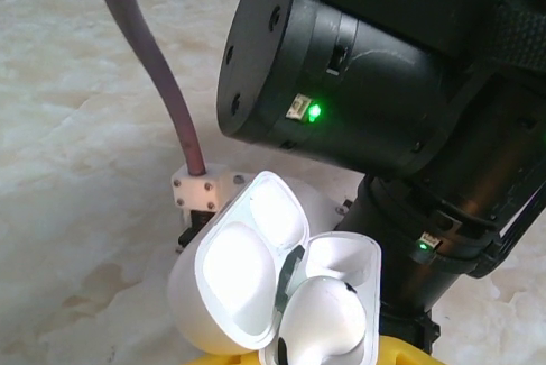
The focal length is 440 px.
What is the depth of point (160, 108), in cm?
40.4
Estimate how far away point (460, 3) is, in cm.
11.1
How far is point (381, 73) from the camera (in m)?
0.117
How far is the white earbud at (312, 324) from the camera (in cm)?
7.6
